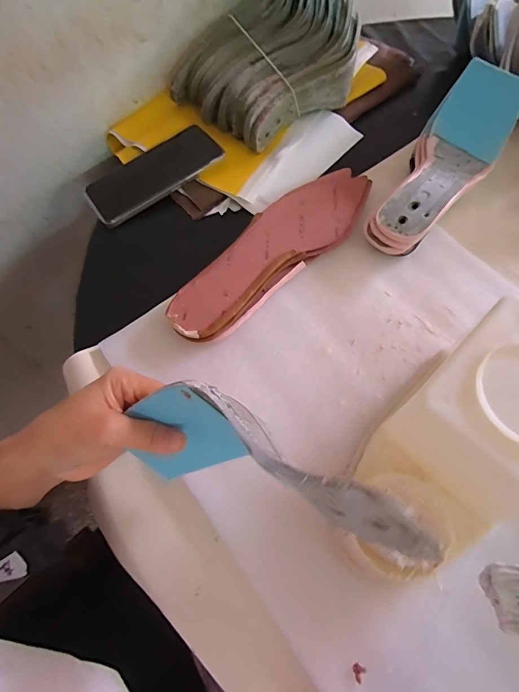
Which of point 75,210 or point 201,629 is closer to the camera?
point 201,629

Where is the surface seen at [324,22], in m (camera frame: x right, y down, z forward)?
(0.078, -0.388, 0.469)

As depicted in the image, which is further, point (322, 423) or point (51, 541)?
point (322, 423)

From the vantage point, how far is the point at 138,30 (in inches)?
18.13

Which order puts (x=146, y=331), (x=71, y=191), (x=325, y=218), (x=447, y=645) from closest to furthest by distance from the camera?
(x=447, y=645) < (x=146, y=331) < (x=325, y=218) < (x=71, y=191)

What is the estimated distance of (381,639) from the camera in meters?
0.273

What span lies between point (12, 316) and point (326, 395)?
1.659 ft

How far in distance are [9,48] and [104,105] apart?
4.48 inches

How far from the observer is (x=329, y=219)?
0.425 metres

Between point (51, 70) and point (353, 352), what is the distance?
0.442 m

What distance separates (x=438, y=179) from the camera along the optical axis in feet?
1.329

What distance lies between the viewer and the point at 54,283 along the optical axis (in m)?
0.603

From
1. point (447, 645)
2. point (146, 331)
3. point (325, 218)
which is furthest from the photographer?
point (325, 218)

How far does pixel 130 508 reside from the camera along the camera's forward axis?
32.8 centimetres

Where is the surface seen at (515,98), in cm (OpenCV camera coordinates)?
(26.7, -25.7, 40.6)

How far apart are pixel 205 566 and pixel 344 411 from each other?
6.68 inches

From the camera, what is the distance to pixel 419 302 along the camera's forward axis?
395 millimetres

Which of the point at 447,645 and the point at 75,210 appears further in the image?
the point at 75,210

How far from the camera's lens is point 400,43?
0.589 m

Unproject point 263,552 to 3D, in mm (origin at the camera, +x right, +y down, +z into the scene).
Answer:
(3, 160, 302)

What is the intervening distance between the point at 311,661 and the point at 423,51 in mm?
757

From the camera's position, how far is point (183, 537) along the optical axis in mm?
318

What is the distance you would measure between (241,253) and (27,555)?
0.308m
